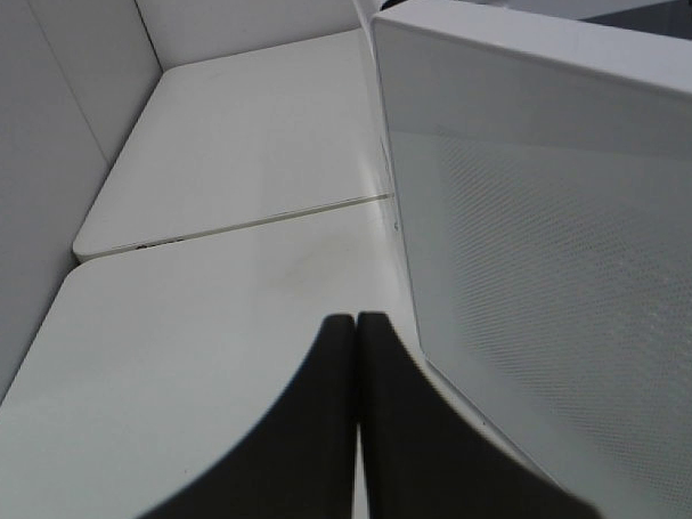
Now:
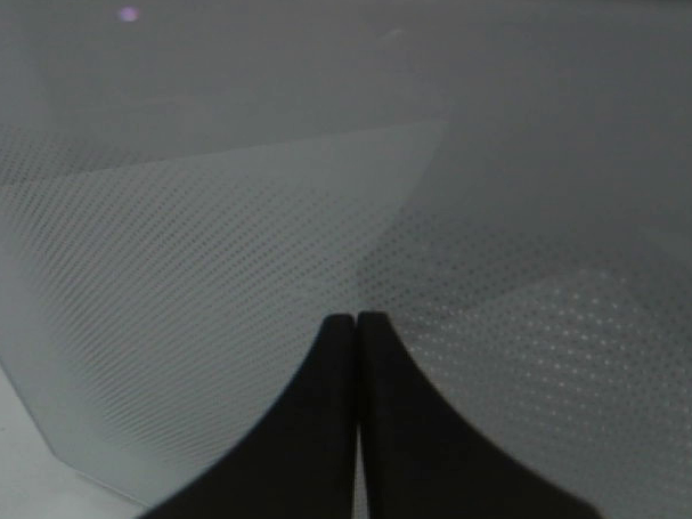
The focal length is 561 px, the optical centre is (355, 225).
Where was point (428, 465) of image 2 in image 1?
on the gripper
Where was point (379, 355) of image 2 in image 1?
on the gripper
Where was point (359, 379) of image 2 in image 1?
on the gripper
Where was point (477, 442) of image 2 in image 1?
on the gripper
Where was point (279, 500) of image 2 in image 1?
on the gripper
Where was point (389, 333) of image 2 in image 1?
on the gripper
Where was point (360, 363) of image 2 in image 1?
on the gripper
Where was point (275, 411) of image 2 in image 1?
on the gripper
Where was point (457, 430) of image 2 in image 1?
on the gripper
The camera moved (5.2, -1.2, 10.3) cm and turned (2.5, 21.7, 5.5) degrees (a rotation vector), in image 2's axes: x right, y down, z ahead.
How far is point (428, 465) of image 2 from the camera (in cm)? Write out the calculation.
Same point in image 1: it moves with the camera, so can't triangulate
Depth by eye ≈ 6.7 cm
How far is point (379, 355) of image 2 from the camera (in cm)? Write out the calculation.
Same point in image 1: it moves with the camera, so can't triangulate
Depth by eye ≈ 9.7 cm
